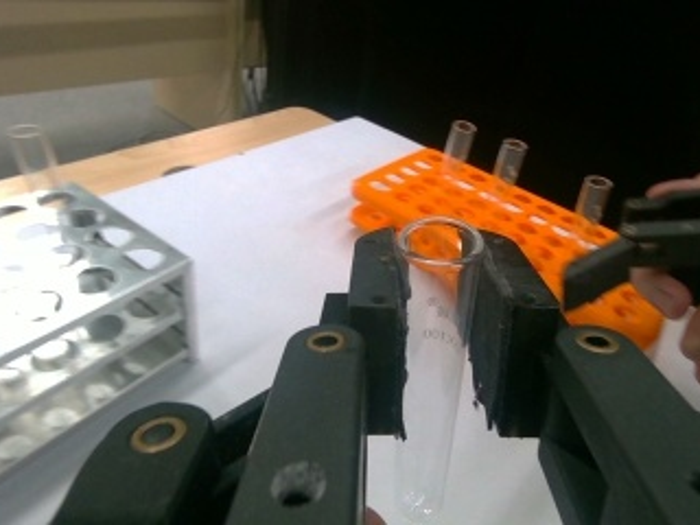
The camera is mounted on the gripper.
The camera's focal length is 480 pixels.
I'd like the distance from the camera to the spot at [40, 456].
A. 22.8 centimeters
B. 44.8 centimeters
A
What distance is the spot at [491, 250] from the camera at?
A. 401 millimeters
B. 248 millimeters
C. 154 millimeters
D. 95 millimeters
D
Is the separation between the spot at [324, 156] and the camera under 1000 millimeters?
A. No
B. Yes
B
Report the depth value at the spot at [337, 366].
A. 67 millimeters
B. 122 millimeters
A
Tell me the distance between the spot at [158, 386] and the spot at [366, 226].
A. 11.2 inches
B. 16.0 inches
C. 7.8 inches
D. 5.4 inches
C
